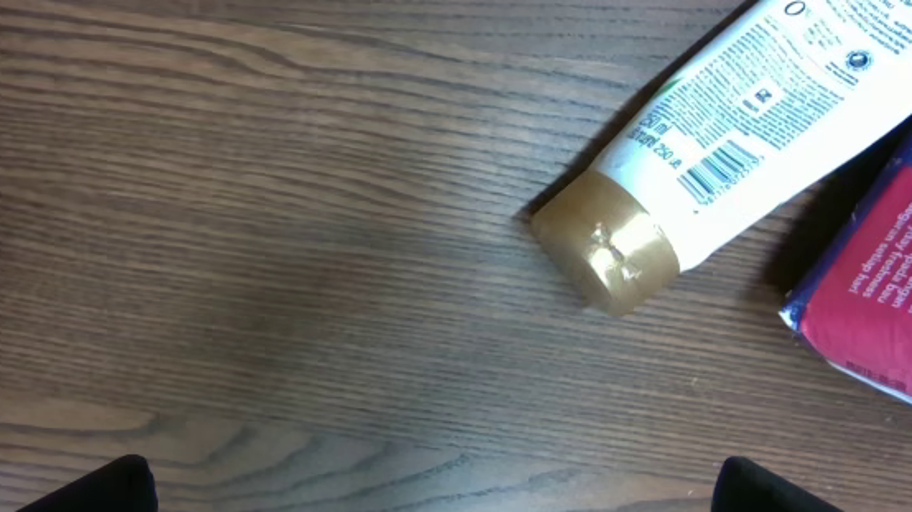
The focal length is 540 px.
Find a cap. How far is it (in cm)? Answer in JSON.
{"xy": [600, 236], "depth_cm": 16.9}
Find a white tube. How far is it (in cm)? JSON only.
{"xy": [820, 71], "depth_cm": 16.9}
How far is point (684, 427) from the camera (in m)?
0.227
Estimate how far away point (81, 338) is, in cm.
22.8
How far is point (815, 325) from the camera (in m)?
0.186
